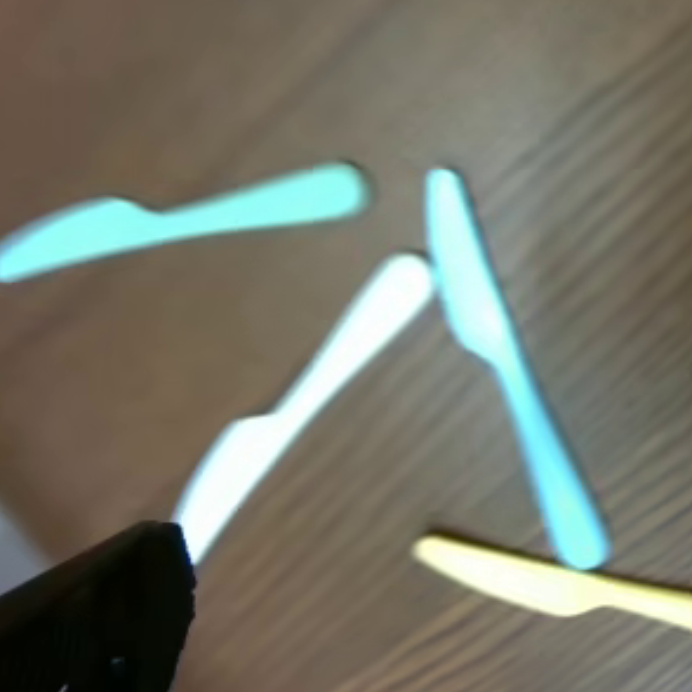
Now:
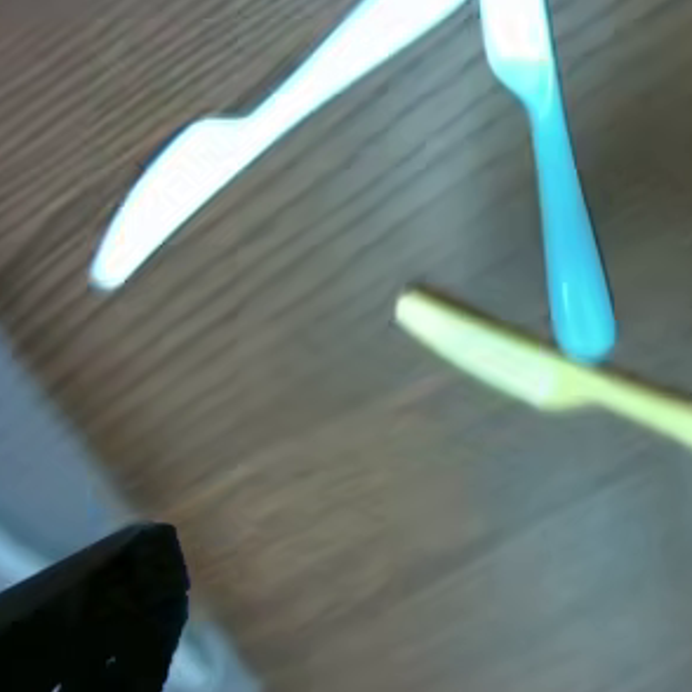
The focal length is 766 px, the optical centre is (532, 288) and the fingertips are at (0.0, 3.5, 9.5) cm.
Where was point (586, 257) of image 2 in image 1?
[566, 473]
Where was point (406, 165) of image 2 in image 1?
[407, 430]
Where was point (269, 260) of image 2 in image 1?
[310, 524]
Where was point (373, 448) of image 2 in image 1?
[418, 676]
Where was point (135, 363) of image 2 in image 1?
[211, 630]
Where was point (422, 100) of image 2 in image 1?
[413, 376]
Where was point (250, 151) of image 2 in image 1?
[282, 439]
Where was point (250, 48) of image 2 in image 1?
[272, 359]
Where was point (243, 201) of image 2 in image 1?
[283, 480]
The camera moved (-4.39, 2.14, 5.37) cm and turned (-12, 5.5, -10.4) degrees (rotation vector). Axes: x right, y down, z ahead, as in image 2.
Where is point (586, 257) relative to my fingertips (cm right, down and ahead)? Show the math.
Same point in image 1: (566, 473)
Lens distortion: small
Corrected for the turn = (566, 473) rotated by (12, -5.5, 10.4) degrees = (474, 306)
Disparity in x = 474 - 586 = -112 px
Pixels from centre = 474 - 532 = -58 px
Depth = (focal length * move right - pixels from centre * move ahead) / disparity = (766 * (-4.39) - (-58) * 5.37) / (-112) = (-3362.74 - (-311.46)) / (-112) = -3051.28 / (-112) = 27.2 cm
Right of the camera = (x - centre x) * depth / focal length = (586 - 532) * 27.2 / 766 = 1.9 cm
Down from the camera = (y - centre y) * depth / focal length = (257 - 288) * 27.2 / 766 = -1.1 cm
From the fingertips = (right, down, depth) - fingertips = (1.9, -1.1, 27.2) - (0.0, 3.5, 9.5) = (1.9, -4.6, 17.7) cm
Between the fingers? no
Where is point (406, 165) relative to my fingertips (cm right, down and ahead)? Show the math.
Same point in image 1: (407, 430)
Lens distortion: small
Corrected for the turn = (407, 430) rotated by (12, -5.5, 10.4) degrees = (323, 238)
Disparity in x = 323 - 406 = -83 px
Pixels from centre = 323 - 532 = -209 px
Depth = (focal length * move right - pixels from centre * move ahead) / disparity = (766 * (-4.39) - (-209) * 5.37) / (-83) = (-3362.74 - (-1122.33)) / (-83) = -2240.41 / (-83) = 27.0 cm
Right of the camera = (x - centre x) * depth / focal length = (406 - 532) * 27.0 / 766 = -4.4 cm
Down from the camera = (y - centre y) * depth / focal length = (165 - 288) * 27.0 / 766 = -4.3 cm
From the fingertips = (right, down, depth) - fingertips = (-4.4, -4.3, 27.0) - (0.0, 3.5, 9.5) = (-4.4, -7.8, 17.5) cm
Between the fingers? no
